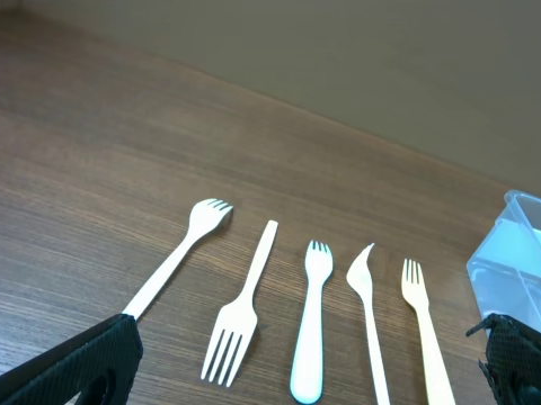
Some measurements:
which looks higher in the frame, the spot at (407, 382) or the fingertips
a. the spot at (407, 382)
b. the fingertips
b.

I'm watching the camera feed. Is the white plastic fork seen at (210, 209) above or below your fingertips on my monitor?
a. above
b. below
a.

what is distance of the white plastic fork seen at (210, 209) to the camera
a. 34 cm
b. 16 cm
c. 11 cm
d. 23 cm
a.

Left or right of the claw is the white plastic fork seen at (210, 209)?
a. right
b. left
b.

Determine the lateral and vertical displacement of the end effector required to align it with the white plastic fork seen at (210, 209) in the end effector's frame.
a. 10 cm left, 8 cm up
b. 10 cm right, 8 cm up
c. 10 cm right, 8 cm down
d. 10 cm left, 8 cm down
d.

